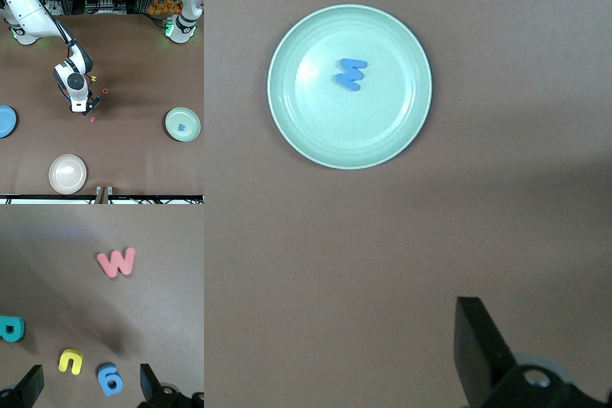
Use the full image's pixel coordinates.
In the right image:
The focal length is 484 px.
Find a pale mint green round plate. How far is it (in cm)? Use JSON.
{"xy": [403, 127], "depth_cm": 60.0}
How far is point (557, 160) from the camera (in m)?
0.620
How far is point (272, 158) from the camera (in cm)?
62.2
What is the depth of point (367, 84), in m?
0.604
